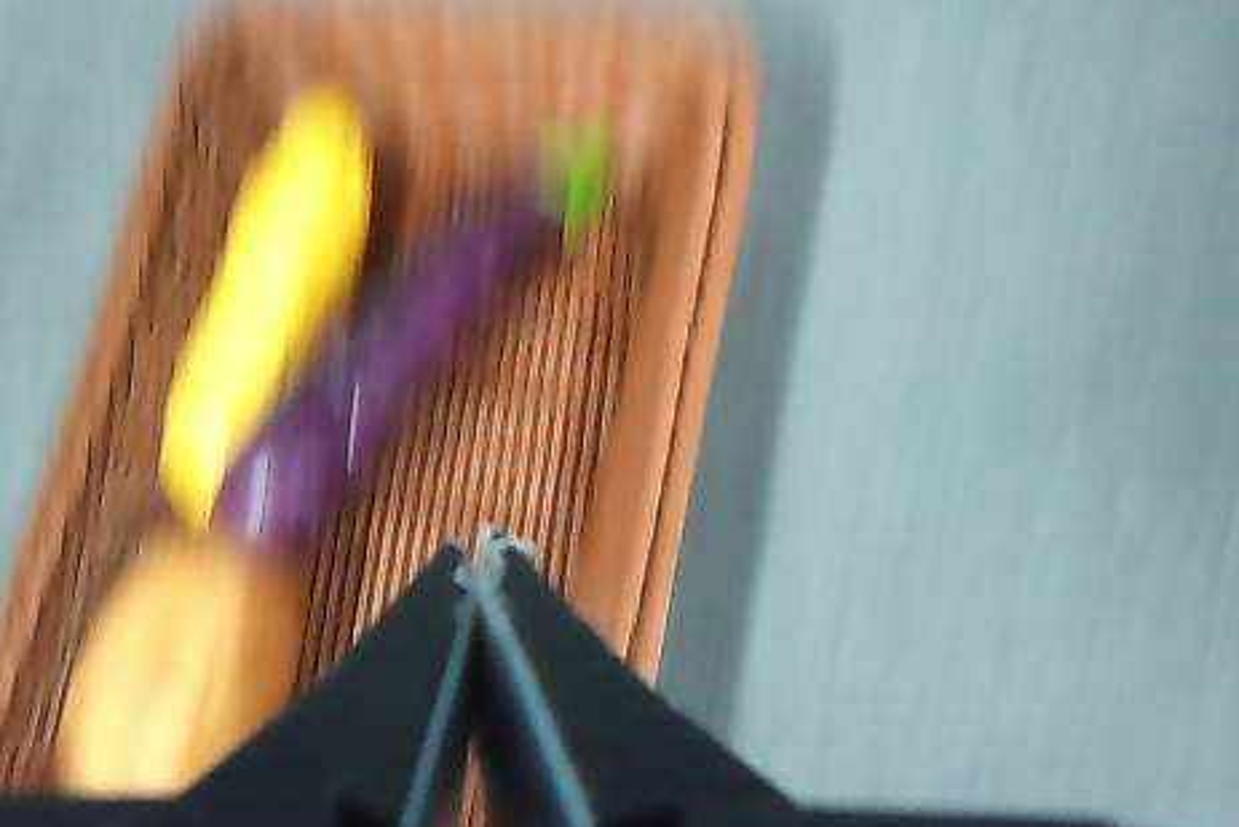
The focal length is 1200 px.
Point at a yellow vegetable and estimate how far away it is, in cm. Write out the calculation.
Pixel: (266, 298)
Edge pixels: (193, 528), (349, 95)
Apparent size = √((349 − 193)² + (528 − 95)²) = 460 px
True size ≈ 15.0 cm
Distance from the camera = focal length × true size ÷ apparent size = 1200 × 15.0 ÷ 460 = 39.1 cm
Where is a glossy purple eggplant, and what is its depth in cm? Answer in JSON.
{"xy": [378, 373], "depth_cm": 33.7}
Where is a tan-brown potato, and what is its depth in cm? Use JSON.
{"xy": [177, 667], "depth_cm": 32.4}
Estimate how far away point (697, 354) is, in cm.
33.9
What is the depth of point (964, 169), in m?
0.39
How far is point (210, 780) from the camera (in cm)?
8.1
